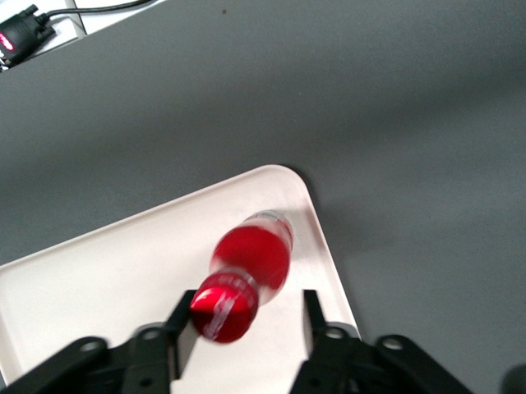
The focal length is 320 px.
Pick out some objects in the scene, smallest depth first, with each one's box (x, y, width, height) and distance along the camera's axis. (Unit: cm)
- red plastic bottle: [191, 211, 102, 131], 15.9 cm
- black cable connector: [0, 0, 155, 71], 31.6 cm
- white tray: [0, 166, 356, 228], 32.5 cm

